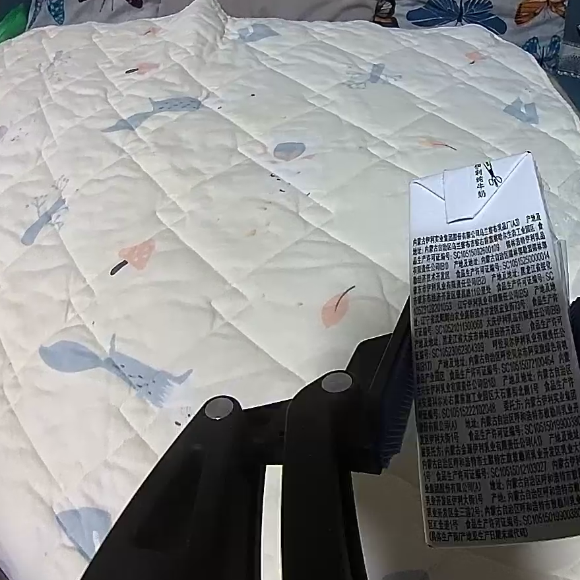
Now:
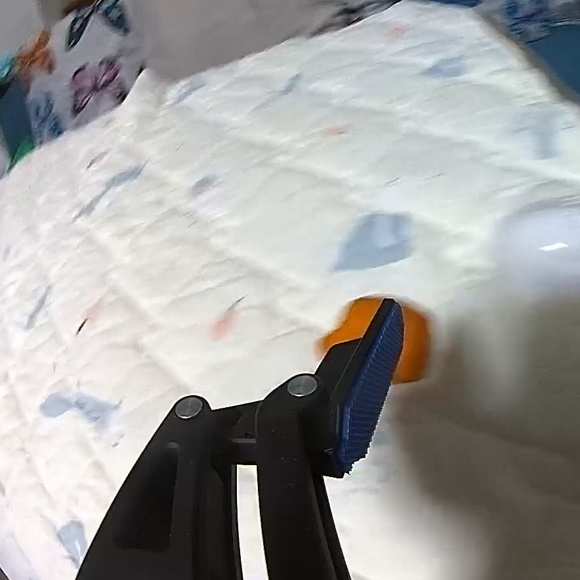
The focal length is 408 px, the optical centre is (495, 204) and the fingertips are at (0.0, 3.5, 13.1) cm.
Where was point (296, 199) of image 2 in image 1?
[400, 201]
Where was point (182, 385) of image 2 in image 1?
[282, 367]
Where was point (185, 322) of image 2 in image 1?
[281, 298]
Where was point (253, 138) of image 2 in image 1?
[342, 118]
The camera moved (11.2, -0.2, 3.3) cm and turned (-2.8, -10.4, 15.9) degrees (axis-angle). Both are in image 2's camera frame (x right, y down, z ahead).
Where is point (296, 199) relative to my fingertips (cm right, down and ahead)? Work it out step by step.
In image 1: (400, 201)
Lens distortion: too large to triangulate
Depth: about 23.6 cm
Right of the camera: about -12.5 cm
Down from the camera: about -0.3 cm
Offset = (right, down, depth) - fingertips = (-12.5, -0.3, 23.6) - (0.0, 3.5, 13.1) = (-12.5, -3.8, 10.5) cm
Between the fingers? no
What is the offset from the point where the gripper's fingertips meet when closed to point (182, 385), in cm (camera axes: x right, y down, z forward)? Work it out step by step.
In image 1: (282, 367)
Lens distortion: too large to triangulate
Depth: about 14.6 cm
Right of the camera: about -15.9 cm
Down from the camera: about 9.2 cm
Offset = (right, down, depth) - fingertips = (-15.9, 9.2, 14.6) - (0.0, 3.5, 13.1) = (-15.9, 5.7, 1.5) cm
Between the fingers? no
